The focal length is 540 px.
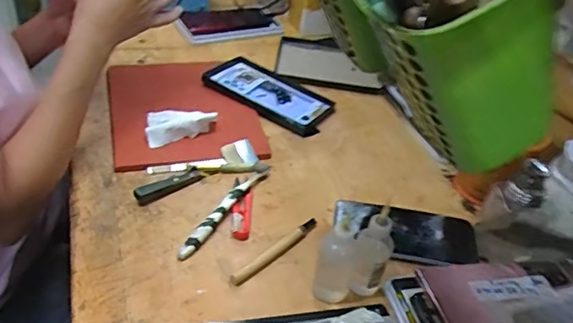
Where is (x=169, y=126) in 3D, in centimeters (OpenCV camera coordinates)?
(-14.6, -4.4, 67.1)

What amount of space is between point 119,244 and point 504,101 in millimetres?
400

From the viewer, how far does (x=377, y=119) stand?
778mm

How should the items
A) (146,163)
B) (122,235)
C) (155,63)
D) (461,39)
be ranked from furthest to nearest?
(155,63) → (146,163) → (122,235) → (461,39)

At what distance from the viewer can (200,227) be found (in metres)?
0.56

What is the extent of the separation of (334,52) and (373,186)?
28.1cm

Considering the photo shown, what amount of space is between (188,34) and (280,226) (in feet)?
1.43

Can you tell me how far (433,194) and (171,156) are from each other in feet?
1.08

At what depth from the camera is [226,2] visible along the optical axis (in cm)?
104.4

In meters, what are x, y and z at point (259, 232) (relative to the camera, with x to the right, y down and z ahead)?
(-0.029, 0.078, 0.584)

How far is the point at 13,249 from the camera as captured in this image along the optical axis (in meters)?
0.61

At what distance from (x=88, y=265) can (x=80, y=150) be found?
0.18 meters

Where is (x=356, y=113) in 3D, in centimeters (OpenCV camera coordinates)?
(10.1, -6.9, 78.1)

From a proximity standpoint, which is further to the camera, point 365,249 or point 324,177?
point 324,177

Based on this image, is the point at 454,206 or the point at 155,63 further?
the point at 155,63

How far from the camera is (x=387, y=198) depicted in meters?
0.66

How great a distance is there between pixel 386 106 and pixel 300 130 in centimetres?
15.6

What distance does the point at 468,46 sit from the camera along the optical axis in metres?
0.23

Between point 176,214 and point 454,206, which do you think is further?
point 454,206

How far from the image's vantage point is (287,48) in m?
0.88

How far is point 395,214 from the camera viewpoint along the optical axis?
62.5cm

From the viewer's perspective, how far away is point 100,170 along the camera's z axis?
619mm

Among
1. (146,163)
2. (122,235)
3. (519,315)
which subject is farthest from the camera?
(146,163)
